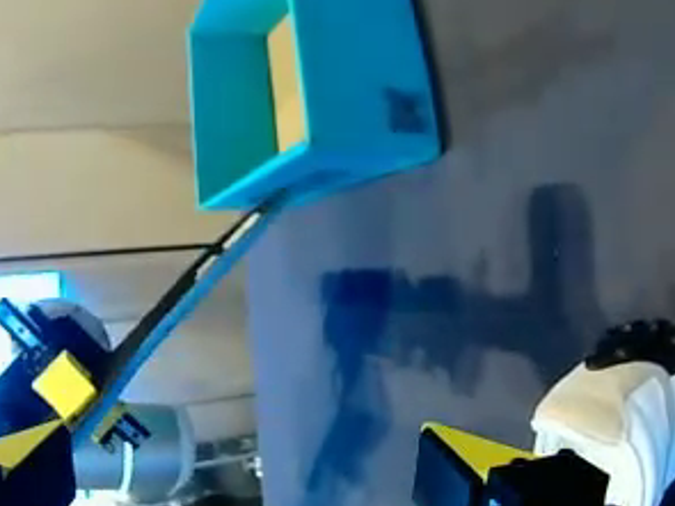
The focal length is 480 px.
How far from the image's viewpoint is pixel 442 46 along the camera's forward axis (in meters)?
0.418

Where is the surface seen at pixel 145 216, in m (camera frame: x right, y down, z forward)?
(-0.793, -0.155, 1.887)

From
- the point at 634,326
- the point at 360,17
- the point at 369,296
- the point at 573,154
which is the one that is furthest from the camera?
the point at 369,296

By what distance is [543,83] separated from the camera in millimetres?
330

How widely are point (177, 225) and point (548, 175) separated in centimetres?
179.7

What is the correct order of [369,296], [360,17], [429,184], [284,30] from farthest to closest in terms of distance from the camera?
1. [284,30]
2. [369,296]
3. [429,184]
4. [360,17]

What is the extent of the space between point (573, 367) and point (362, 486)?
37.6 centimetres

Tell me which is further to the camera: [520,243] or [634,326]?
[520,243]

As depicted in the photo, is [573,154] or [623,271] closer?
[623,271]

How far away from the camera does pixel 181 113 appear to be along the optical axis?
7.225ft

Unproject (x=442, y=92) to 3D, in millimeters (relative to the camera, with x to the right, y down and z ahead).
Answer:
(102, -148, 428)

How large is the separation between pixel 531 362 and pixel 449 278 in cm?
11.9

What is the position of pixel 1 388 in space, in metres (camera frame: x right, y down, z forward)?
(-0.220, 0.093, 0.256)

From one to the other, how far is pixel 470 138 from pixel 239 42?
1.587ft

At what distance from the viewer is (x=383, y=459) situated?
55.1 cm

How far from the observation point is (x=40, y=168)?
1.789 m

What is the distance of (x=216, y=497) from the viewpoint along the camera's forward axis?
208.0cm

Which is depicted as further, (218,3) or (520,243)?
(218,3)

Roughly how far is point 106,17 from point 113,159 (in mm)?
753

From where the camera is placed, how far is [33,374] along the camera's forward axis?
261 millimetres

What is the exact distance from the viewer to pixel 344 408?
63.3 cm

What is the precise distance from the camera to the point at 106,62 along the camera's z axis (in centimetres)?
198.9

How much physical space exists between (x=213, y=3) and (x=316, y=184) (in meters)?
0.321
